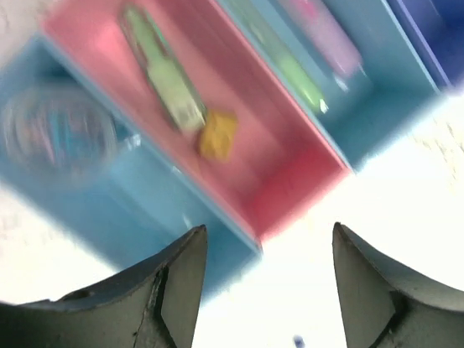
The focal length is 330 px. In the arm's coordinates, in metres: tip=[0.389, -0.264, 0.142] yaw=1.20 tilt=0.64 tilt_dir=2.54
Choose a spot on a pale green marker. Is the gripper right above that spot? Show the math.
Pale green marker: pixel (273, 47)
Spot straight below the gripper: (245, 176)
Gap right in the image ≈ 0.020 m
Gap up in the image ≈ 0.094 m
Image right, in the arm's axes = (cos(yaw), sin(yaw)) = (cos(1.20), sin(1.20)) = (0.362, 0.932)
Image up, in the arm's axes = (-sin(yaw), cos(yaw)) = (-0.932, 0.362)
Move = gap right × image right + gap up × image up = 0.020 × (0.362, 0.932) + 0.094 × (-0.932, 0.362) = (-0.080, 0.053) m
New position = tip + move = (0.389, -0.264) + (-0.080, 0.053) = (0.309, -0.211) m
Length of the move = √((-0.080)² + 0.053²) = 0.096 m
Lined up (within 0.02 m)? 0.096 ≥ 0.02, so no
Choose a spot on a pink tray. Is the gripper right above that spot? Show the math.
Pink tray: pixel (281, 166)
Spot straight below the gripper: (245, 176)
Gap right in the image ≈ 0.029 m
Gap up in the image ≈ 0.007 m
Image right, in the arm's axes = (cos(yaw), sin(yaw)) = (cos(1.20), sin(1.20)) = (0.362, 0.932)
Image up, in the arm's axes = (-sin(yaw), cos(yaw)) = (-0.932, 0.362)
Move = gap right × image right + gap up × image up = 0.029 × (0.362, 0.932) + 0.007 × (-0.932, 0.362) = (0.004, 0.030) m
New position = tip + move = (0.389, -0.264) + (0.004, 0.030) = (0.393, -0.234) m
Length of the move = √(0.004² + 0.030²) = 0.030 m
Lined up (within 0.02 m)? 0.030 ≥ 0.02, so no
